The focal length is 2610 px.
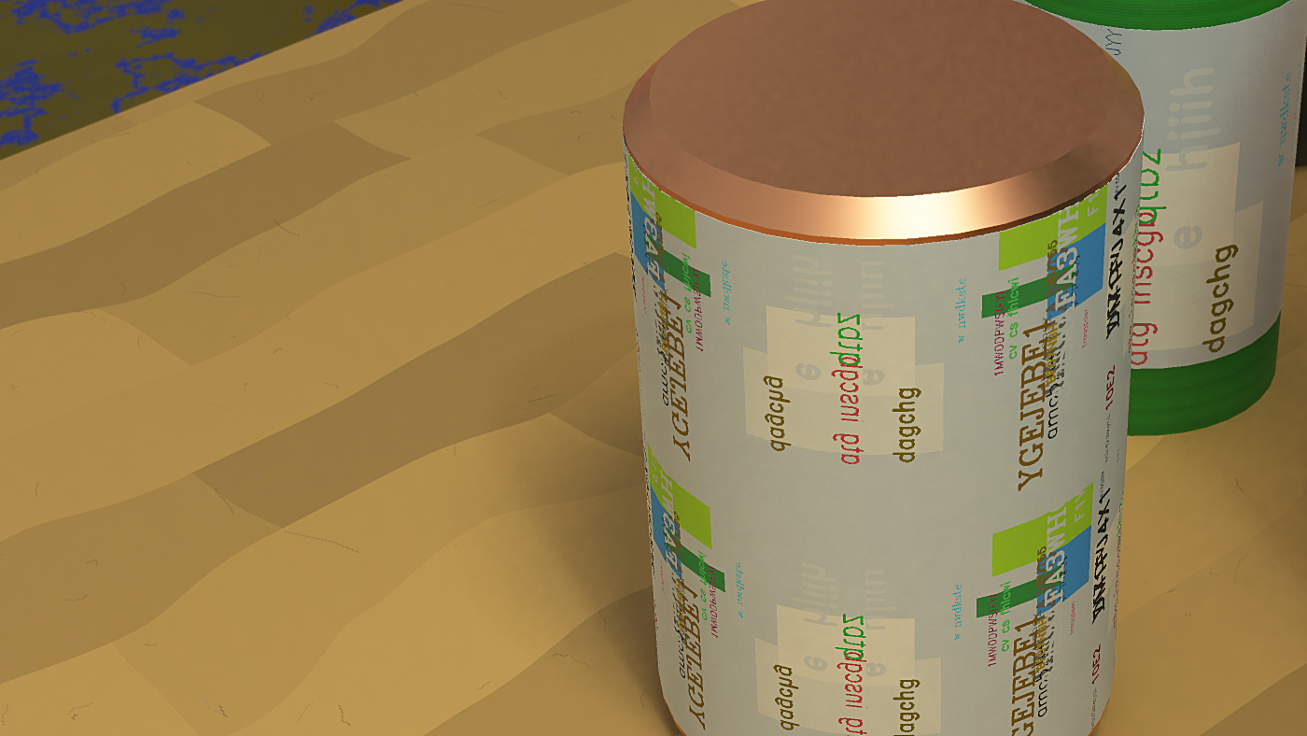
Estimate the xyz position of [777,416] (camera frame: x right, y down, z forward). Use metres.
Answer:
(0.017, 0.007, 0.362)

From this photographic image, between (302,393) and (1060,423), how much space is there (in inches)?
7.56

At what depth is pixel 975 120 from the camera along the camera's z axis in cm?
36.0

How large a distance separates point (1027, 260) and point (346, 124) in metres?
0.29

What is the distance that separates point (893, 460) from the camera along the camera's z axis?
14.22 inches

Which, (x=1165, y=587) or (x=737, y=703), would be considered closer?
(x=737, y=703)

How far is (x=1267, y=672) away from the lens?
1.402 ft

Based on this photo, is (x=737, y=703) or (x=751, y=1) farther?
(x=751, y=1)

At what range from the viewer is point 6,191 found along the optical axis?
0.59 m

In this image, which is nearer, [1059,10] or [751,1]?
[1059,10]

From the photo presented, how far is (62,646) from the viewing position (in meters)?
0.45

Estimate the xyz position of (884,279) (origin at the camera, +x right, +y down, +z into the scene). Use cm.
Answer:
(3.1, -1.2, 34.5)

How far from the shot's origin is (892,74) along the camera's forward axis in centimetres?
37.3

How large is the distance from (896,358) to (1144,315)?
13.1 cm

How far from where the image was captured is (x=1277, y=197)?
46.9 cm

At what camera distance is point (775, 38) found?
0.38 meters

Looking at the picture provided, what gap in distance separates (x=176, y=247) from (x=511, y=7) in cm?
13.1

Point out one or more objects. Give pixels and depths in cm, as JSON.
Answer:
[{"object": "can", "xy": [884, 366], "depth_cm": 35.3}]
